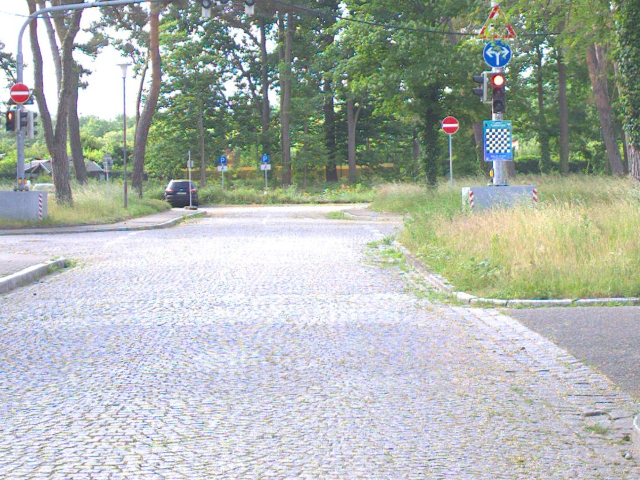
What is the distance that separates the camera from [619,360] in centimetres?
1578

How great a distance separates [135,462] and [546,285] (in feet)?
43.9

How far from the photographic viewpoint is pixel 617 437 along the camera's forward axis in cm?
1180

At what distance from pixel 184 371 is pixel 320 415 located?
2.68 metres

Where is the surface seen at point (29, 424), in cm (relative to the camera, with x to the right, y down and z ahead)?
(-177, 112, 1206)

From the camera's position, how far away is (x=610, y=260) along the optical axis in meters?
25.0

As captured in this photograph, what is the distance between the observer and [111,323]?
2005 centimetres

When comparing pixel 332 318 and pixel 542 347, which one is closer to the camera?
pixel 542 347

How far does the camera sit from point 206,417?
12.2m

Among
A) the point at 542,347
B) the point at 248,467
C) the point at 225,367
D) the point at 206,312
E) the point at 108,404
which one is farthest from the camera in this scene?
the point at 206,312

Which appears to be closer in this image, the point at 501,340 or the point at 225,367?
the point at 225,367

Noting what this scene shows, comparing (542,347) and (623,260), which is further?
(623,260)

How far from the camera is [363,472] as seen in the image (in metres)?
10.1

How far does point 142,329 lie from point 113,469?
9.03 meters

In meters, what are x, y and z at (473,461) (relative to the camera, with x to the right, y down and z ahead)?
(0.82, 1.17, 10.58)

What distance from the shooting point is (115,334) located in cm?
1846

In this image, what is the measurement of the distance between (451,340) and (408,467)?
759 cm

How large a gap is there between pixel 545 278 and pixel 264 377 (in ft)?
30.8

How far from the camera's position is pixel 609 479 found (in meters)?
10.0

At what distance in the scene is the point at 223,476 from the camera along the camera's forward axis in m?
9.90

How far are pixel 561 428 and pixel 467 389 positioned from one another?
2.05 metres

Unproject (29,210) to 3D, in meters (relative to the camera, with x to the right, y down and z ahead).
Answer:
(-8.59, -0.85, 58.38)

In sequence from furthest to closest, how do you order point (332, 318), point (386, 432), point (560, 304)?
point (560, 304) > point (332, 318) > point (386, 432)
